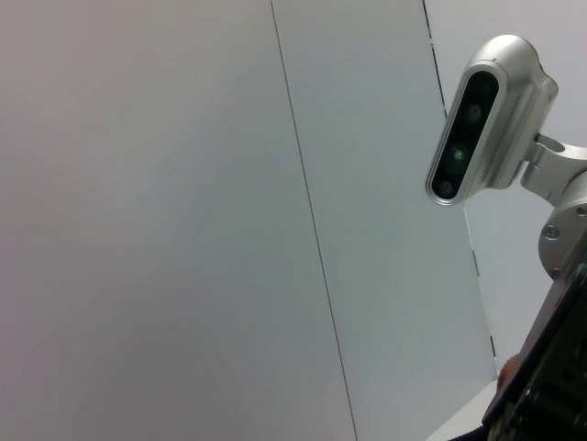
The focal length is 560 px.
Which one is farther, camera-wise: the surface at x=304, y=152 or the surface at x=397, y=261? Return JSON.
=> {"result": "surface at x=397, y=261"}
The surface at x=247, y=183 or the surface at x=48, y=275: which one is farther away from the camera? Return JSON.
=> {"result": "surface at x=247, y=183"}
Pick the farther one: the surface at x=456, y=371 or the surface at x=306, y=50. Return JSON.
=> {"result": "surface at x=456, y=371"}
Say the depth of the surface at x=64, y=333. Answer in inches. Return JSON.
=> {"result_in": 17}
